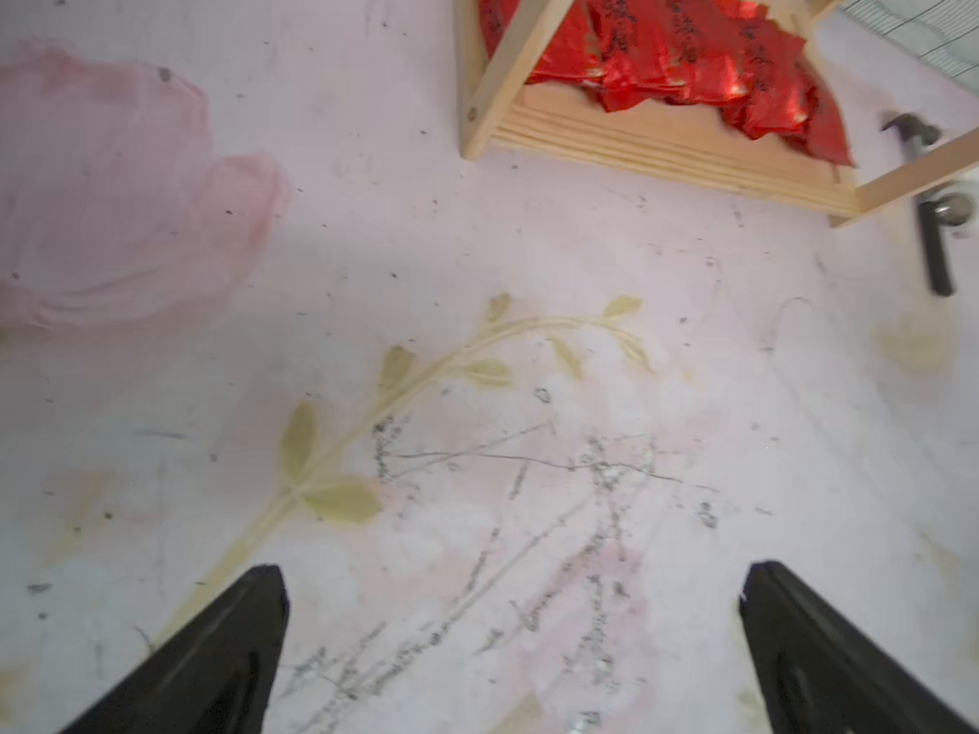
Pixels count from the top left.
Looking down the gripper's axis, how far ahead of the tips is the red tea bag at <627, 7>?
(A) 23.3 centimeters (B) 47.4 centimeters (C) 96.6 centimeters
(A)
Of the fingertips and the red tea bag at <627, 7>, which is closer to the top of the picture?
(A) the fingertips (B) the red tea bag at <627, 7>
(B)
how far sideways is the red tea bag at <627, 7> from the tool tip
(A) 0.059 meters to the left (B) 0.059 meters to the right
(B)
